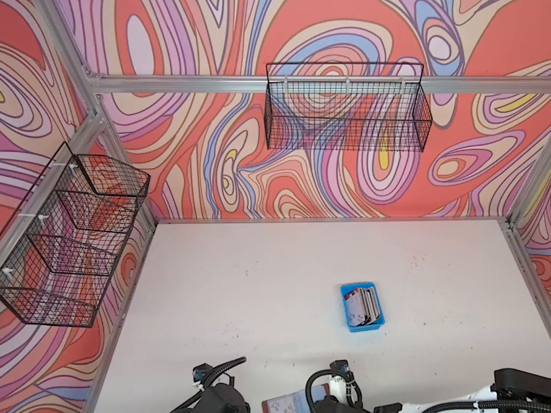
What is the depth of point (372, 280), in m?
1.09
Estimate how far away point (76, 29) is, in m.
0.84
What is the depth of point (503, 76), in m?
0.94
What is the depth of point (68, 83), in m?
0.87
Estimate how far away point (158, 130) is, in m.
1.03
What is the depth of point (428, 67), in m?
0.93
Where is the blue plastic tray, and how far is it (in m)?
(363, 306), 0.984 m
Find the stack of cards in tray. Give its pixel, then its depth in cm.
(363, 309), 97.6 cm
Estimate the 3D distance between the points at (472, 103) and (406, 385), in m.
0.75
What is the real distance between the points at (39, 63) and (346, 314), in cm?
86.9
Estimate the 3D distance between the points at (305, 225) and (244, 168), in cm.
27.6
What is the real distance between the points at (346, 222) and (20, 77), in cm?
89.0
